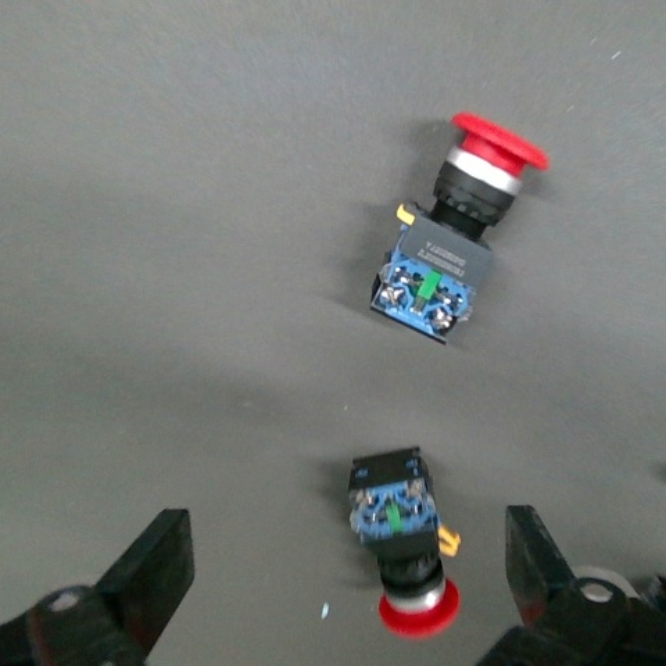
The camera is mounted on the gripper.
<question>how far left right up down to get on the red-capped button at (x=489, y=142)</question>
<answer>Correction is 46 mm to the right and 127 mm up.</answer>
<question>How much approach distance remains between the fingertips and the red-capped button at (x=489, y=142)?</question>
<answer>29 mm in the pointing direction.</answer>
